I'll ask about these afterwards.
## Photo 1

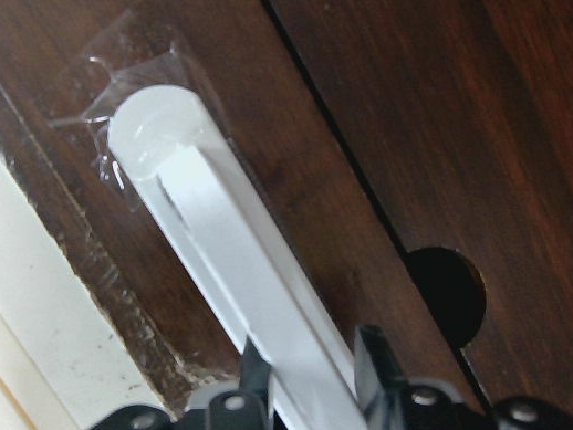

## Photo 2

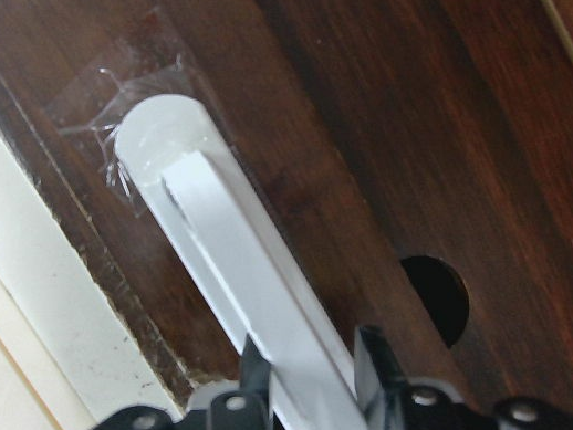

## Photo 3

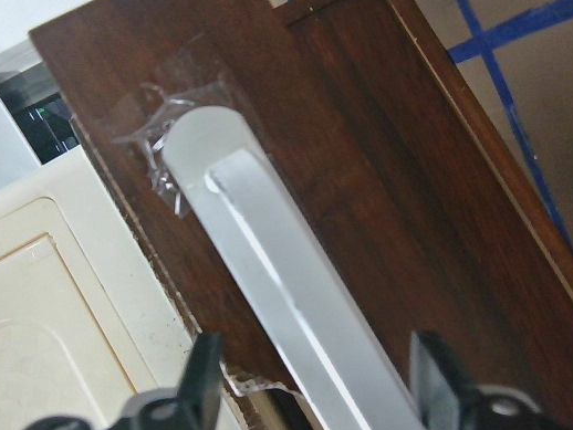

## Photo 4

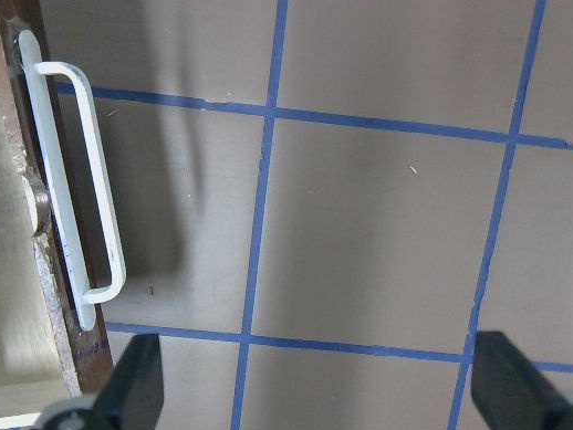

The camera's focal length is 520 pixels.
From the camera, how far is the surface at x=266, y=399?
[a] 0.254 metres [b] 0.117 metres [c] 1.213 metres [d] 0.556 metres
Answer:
[d]
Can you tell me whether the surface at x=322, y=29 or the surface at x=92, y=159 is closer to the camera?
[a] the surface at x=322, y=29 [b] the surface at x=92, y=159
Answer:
[b]
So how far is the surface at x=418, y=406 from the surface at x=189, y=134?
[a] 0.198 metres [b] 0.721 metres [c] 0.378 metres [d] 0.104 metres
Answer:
[c]
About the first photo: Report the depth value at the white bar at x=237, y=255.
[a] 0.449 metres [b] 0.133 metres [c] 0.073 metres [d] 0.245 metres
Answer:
[b]
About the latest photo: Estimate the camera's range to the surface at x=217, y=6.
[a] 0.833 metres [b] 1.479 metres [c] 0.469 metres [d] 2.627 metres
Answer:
[c]
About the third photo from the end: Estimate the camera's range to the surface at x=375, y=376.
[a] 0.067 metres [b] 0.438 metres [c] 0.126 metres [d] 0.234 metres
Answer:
[c]
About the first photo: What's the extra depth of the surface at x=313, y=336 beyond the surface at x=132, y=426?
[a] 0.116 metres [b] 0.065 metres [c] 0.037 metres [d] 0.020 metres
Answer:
[c]
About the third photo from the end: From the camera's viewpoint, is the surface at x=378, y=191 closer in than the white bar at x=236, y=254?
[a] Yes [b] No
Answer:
[b]
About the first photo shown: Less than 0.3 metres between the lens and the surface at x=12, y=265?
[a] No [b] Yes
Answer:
[b]
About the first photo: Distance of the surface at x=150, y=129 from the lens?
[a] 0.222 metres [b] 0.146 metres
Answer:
[b]
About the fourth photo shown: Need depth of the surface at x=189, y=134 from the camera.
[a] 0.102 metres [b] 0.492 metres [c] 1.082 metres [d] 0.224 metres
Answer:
[b]
